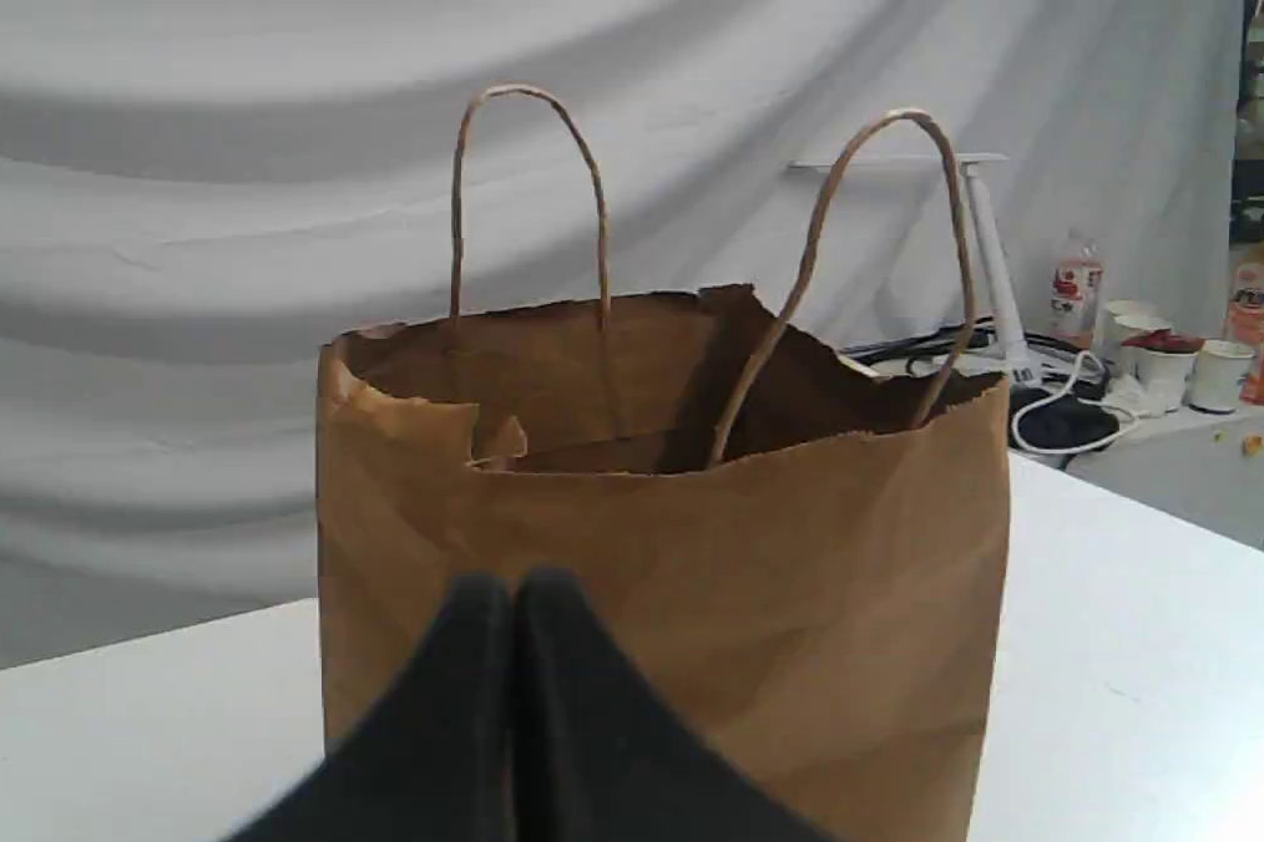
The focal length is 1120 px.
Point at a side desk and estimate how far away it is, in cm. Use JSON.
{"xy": [1171, 437], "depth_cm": 158.6}
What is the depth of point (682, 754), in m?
0.08
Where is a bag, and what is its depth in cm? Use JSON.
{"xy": [711, 572], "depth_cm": 32.0}
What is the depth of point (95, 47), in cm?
116.8
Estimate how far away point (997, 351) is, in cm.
170.3
